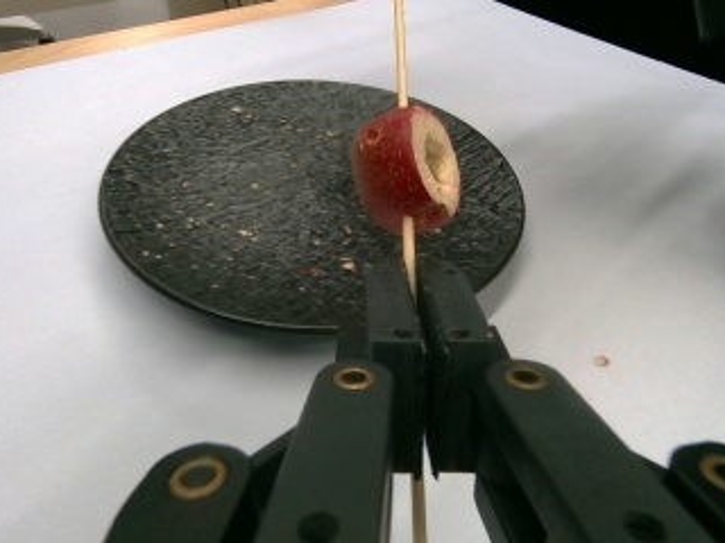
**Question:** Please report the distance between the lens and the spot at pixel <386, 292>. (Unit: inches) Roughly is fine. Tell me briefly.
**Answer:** Close to 4 inches.

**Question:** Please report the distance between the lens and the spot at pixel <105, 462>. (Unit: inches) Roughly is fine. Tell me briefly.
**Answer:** Close to 6 inches.

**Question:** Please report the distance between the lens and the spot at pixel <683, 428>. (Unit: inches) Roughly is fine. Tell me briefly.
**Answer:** Close to 7 inches.

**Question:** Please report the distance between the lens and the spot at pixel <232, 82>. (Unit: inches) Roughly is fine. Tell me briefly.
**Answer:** Close to 14 inches.

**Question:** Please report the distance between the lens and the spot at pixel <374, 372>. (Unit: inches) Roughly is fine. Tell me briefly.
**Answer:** Close to 3 inches.

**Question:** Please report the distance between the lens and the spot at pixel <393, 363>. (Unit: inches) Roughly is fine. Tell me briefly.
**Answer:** Close to 3 inches.

